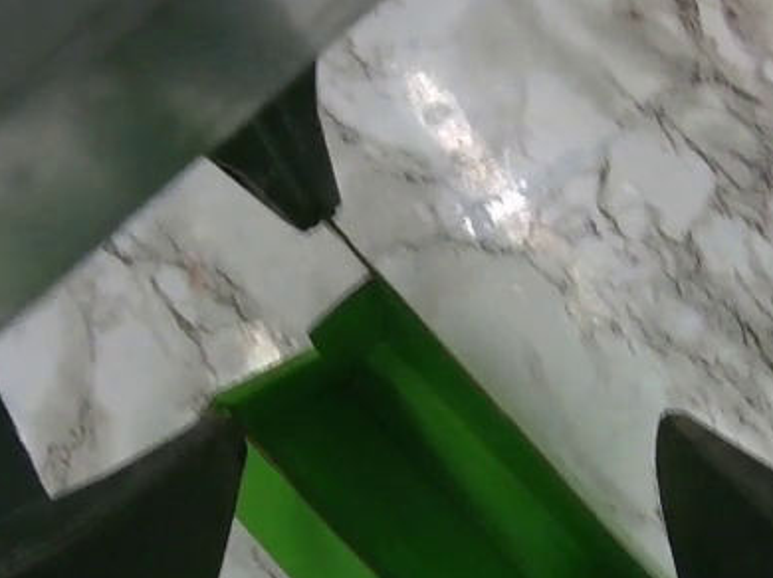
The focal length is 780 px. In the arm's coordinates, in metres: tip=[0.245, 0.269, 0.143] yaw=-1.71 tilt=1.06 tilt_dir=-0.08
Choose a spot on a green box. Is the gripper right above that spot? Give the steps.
Green box: pixel (419, 521)
Spot straight below the gripper: (495, 441)
Error right in the image ≈ -0.025 m
Error up in the image ≈ -0.026 m
Image right, in the arm's axes = (cos(yaw), sin(yaw)) = (cos(-1.71), sin(-1.71)) = (-0.139, -0.990)
Image up, in the arm's axes = (-sin(yaw), cos(yaw)) = (0.990, -0.139)
Move = error right * image right + error up * image up = -0.025 * (-0.139, -0.990) + (-0.026) * (0.990, -0.139) = (-0.022, 0.028) m
Target = tip + move = (0.245, 0.269) + (-0.022, 0.028) = (0.223, 0.297) m
Distance to move = sqrt((-0.022)^2 + 0.028^2) = 0.036 m
Lined up (within 0.02 m)? 0.036 >= 0.02, so no
